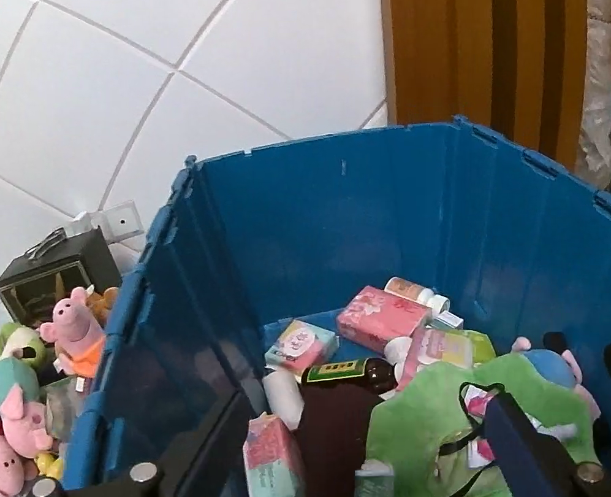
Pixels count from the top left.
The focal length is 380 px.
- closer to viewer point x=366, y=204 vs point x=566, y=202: Point x=566, y=202.
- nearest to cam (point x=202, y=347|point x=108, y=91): Point x=202, y=347.
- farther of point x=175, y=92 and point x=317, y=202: Point x=175, y=92.
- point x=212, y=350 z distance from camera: 351 mm.
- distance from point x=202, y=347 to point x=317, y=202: 311 mm.
